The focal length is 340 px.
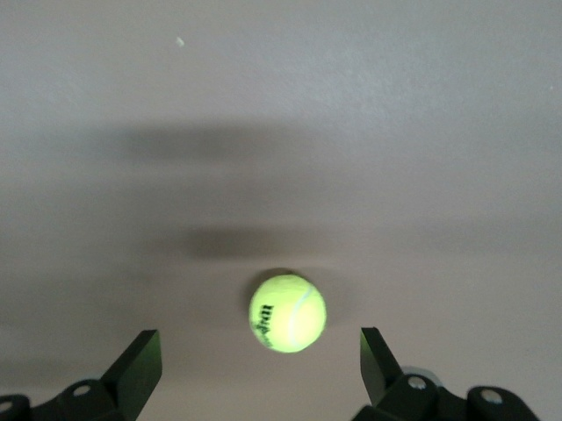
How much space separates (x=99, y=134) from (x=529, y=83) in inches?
14.78

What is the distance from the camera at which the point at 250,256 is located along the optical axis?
330mm

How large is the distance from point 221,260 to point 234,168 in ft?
0.30

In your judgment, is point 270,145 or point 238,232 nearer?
point 270,145

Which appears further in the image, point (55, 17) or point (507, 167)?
point (507, 167)

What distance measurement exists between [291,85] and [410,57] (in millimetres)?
102

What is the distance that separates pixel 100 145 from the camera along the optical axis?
30.0 cm

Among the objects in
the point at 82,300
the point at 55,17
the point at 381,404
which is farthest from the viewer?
the point at 82,300

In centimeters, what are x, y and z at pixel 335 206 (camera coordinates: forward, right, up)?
(31.7, 4.9, 0.5)

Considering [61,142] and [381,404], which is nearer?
[381,404]

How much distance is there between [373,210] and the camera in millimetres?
318

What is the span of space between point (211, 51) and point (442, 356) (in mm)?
380

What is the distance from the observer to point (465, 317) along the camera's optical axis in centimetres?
35.0

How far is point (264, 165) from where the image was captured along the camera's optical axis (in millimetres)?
306

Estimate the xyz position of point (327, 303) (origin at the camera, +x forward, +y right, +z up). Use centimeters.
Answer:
(34.5, 4.5, -9.4)

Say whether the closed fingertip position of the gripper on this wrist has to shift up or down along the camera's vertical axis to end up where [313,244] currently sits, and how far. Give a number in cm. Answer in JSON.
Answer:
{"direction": "up", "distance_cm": 2.9}

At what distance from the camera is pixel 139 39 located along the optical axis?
0.28 metres

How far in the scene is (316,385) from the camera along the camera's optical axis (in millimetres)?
373

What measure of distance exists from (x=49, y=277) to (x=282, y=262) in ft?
0.76

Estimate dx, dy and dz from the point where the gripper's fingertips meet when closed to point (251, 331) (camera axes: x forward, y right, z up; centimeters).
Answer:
(19.0, -2.2, -6.5)

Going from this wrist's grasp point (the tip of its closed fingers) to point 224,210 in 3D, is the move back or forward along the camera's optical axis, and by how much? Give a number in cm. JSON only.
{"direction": "forward", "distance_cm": 15.4}

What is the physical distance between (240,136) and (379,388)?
9.16 inches

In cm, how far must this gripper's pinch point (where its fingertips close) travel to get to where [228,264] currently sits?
17.4

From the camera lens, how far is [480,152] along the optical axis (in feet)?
1.00

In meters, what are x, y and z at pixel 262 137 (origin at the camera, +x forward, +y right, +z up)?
(0.299, -0.018, 0.066)

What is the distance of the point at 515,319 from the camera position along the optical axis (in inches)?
13.81

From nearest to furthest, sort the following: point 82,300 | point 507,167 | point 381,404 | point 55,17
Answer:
point 381,404, point 55,17, point 507,167, point 82,300
